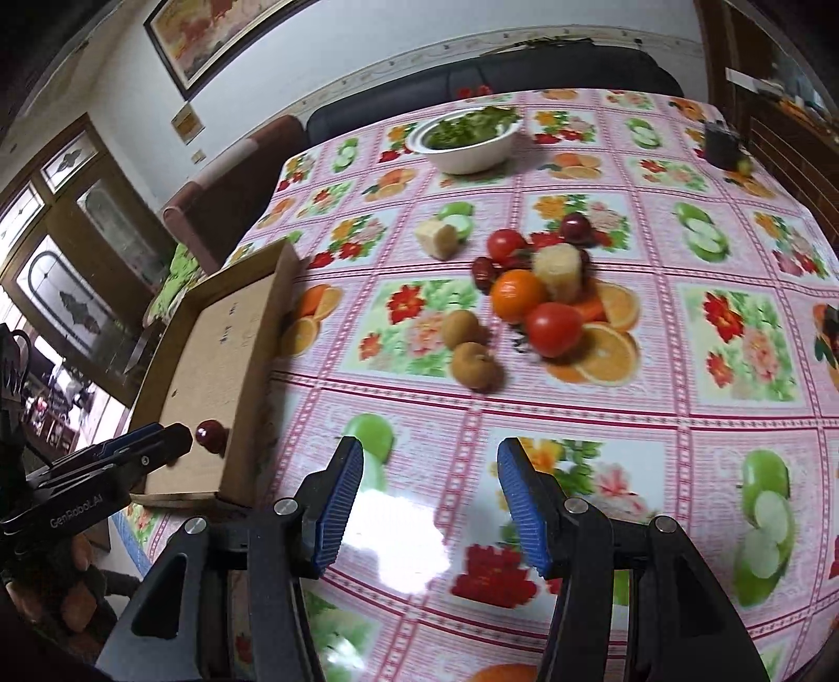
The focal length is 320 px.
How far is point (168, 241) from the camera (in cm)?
234.6
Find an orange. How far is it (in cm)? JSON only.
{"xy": [517, 292], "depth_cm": 18.7}
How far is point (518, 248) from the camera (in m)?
0.218
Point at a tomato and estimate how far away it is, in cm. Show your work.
Location: (551, 325)
Opposite edges: (554, 302), (554, 358)
Span in the image = 358 - 302 = 56 px
Real span ≈ 3.2 cm
Depth = focal length * real span / span in the image = 320 * 3.2 / 56 = 18.3 cm
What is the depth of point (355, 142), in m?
0.479
